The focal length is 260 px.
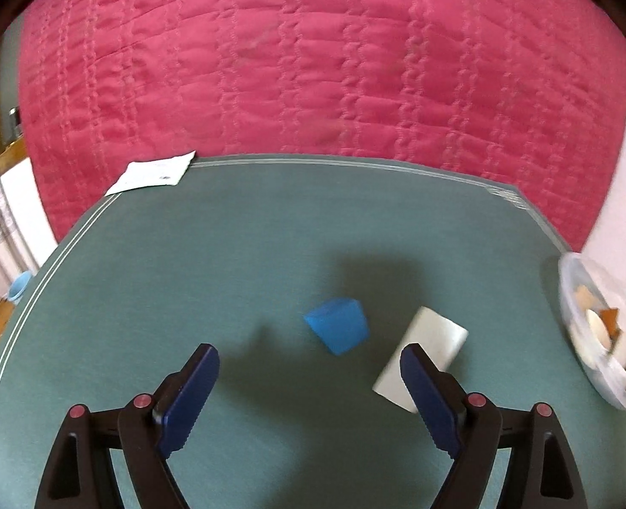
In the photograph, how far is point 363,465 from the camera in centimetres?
10.3

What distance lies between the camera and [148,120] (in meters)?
0.363

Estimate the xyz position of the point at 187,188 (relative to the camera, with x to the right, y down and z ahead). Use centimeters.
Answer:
(-17.6, -9.5, 33.0)

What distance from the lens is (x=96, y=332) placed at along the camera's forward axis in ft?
0.493

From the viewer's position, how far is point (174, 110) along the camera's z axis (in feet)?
1.185

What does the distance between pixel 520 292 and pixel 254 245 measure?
0.271 m

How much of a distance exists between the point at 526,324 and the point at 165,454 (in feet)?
0.877

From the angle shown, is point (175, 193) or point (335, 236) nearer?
point (335, 236)

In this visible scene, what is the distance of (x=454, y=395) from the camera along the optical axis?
0.218 feet

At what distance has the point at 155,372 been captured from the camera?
0.447 feet

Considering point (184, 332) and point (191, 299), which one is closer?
point (184, 332)

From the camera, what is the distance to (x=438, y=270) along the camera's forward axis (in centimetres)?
22.1

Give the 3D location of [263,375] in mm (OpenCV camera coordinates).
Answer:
(-30, 73, 144)

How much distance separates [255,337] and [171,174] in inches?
12.67

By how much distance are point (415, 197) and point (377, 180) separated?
0.203ft

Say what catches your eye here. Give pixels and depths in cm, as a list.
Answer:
- green tabletop (182, 273): 20.7 cm
- white block (433, 337): 13.1 cm
- blue block (337, 324): 15.7 cm

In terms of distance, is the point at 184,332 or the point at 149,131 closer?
the point at 184,332

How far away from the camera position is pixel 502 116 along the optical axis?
35.5 cm
